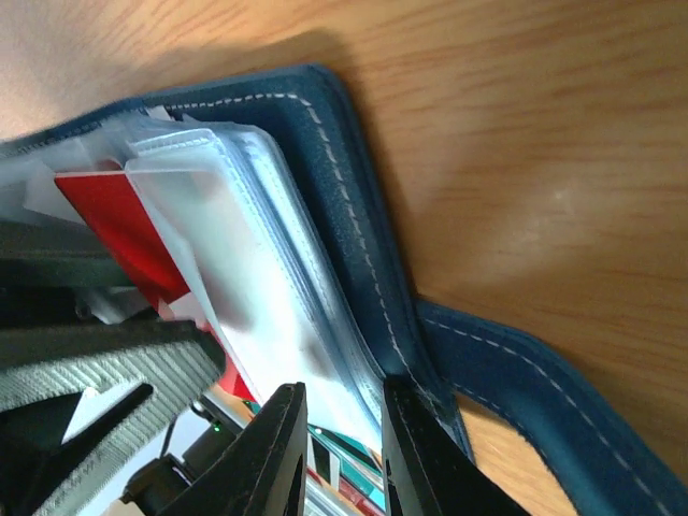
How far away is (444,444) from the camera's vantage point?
0.064 metres

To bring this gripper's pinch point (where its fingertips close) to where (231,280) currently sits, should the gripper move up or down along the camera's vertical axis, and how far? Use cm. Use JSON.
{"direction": "up", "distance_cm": 2.9}

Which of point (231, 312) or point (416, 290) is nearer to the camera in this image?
point (416, 290)

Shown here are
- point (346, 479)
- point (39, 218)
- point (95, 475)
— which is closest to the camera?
point (95, 475)

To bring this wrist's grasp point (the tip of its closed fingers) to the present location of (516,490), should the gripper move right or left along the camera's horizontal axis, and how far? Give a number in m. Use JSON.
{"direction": "right", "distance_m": 0.040}

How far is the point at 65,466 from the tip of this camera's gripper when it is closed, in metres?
0.067

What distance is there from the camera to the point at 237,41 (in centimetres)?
6.1

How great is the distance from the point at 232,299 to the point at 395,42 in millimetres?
68

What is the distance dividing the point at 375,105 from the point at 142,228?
66mm

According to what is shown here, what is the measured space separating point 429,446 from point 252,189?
47 mm

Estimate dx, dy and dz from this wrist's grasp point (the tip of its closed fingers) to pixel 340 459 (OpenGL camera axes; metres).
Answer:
(-0.001, -0.067, -0.112)

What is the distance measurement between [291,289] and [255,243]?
0.011 m

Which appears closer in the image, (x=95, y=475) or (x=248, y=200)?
(x=248, y=200)

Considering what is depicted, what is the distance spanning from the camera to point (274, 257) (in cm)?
7.3

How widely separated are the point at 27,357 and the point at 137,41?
0.209ft

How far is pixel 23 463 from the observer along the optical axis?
10.5cm

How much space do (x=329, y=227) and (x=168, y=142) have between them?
32 millimetres

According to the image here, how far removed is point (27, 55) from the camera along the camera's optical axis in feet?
0.446

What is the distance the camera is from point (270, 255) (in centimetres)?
7.4

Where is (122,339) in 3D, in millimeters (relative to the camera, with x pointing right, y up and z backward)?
(-44, -17, -85)

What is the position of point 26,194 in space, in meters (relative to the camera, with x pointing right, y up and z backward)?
(-0.085, 0.016, -0.113)

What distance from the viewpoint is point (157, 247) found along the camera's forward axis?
3.85 inches

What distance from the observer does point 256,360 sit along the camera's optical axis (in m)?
0.112

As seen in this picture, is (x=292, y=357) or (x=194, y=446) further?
(x=194, y=446)

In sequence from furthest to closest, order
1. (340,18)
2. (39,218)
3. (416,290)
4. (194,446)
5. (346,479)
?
1. (194,446)
2. (346,479)
3. (39,218)
4. (416,290)
5. (340,18)

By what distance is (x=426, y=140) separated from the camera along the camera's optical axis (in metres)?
0.050

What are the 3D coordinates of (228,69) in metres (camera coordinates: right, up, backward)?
(-0.018, 0.030, -0.067)
